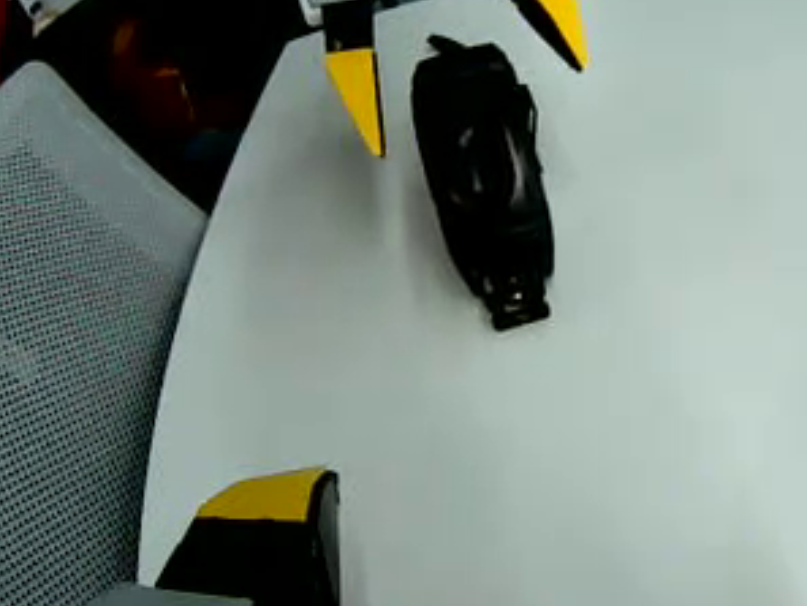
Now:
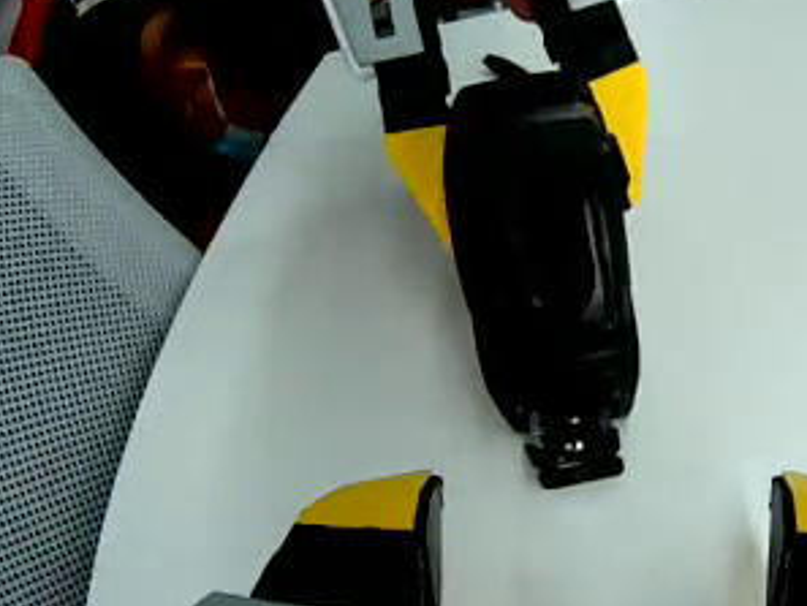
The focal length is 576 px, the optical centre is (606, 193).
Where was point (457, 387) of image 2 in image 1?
[427, 283]
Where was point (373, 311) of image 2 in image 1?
[360, 236]
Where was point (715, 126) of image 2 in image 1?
[616, 80]
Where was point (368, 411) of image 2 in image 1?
[364, 304]
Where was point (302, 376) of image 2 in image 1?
[310, 289]
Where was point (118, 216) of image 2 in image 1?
[137, 190]
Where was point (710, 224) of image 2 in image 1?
[610, 152]
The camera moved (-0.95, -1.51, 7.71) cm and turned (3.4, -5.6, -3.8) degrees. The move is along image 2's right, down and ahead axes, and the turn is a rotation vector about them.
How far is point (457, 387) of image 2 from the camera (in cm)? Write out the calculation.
Match in image 1: (427, 283)
Lens distortion: too large to triangulate
Estimated depth ≈ 18.2 cm
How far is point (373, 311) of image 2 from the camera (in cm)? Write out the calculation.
Match in image 1: (360, 236)
Lens distortion: too large to triangulate
Estimated depth ≈ 21.3 cm
